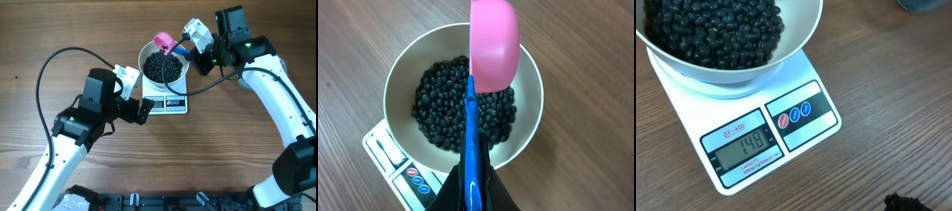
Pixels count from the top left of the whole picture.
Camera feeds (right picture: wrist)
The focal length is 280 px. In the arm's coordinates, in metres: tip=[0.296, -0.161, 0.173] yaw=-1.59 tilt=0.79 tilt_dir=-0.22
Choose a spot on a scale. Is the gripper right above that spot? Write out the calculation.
Scale: at (748, 145)
Where the gripper would land: (729, 202)
Error right in the picture ≈ 0.015 m
Error up in the picture ≈ 0.053 m
Picture right, in the arm's axes = (cos(yaw), sin(yaw)) = (cos(-1.59), sin(-1.59)) = (-0.019, -1.000)
Picture up, in the arm's axes = (-sin(yaw), cos(yaw)) = (1.000, -0.019)
Move = error right · picture right + error up · picture up = 0.015 · (-0.019, -1.000) + 0.053 · (1.000, -0.019) = (0.053, -0.016) m
Goal = tip + move = (0.296, -0.161) + (0.053, -0.016) = (0.349, -0.177) m
Length of the move = √(0.053² + (-0.016)²) = 0.055 m
Lined up (within 0.02 m)? 0.055 ≥ 0.02, so no
